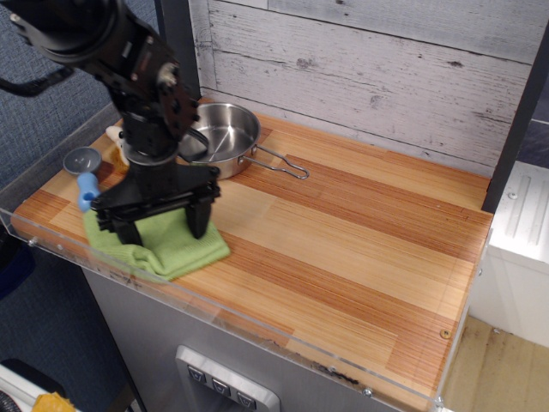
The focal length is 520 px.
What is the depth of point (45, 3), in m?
0.215
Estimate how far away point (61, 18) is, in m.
0.226
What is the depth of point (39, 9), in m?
0.219
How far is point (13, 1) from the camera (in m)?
0.217
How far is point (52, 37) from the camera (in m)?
0.246
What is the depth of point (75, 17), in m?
0.228
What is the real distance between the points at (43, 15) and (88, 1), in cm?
2.1
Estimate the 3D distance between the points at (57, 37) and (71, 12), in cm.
2.7
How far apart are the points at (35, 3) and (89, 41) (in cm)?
3.1
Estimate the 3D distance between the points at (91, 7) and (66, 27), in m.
0.015
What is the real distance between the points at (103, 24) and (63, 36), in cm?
2.1
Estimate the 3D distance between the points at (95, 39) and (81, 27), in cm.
1.2
